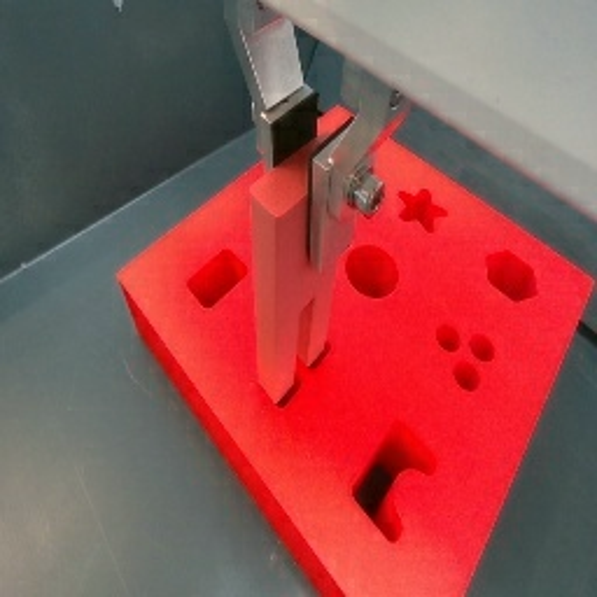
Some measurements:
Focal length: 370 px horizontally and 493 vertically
Q: how much further is the spot at column 374, row 262 than the spot at column 539, row 395 from the cam
A: ~5.8 cm
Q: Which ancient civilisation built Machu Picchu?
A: The Inca
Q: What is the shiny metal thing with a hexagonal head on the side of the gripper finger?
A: It is a bolt.
Q: How far off is the spot at column 152, row 509 from the spot at column 383, row 40?
A: ~21.9 cm
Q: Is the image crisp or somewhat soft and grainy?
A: Somewhat soft and grainy
Q: Can you tell me which is farther away, the spot at column 52, row 430 or the spot at column 488, row 472?
A: the spot at column 52, row 430
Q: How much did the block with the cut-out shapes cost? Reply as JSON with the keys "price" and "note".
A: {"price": null, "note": "The photo can't show what it cost."}
Q: How far back from the lens is the board at column 479, row 455?
A: ~18.5 cm
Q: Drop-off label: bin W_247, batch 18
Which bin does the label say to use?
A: Bin W_247
